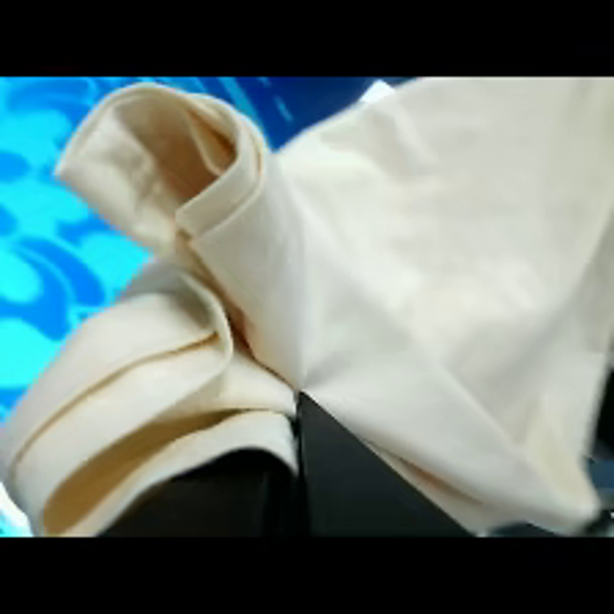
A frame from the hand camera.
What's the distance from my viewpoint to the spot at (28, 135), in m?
Roughly 0.686 metres
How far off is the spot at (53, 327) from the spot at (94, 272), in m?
Roughly 0.069 metres
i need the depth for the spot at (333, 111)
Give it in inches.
Roughly 33.6 inches
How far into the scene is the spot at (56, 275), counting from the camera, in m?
Roughly 0.619 metres
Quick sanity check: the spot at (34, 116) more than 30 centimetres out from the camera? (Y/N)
Y
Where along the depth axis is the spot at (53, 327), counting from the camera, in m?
Roughly 0.595 metres
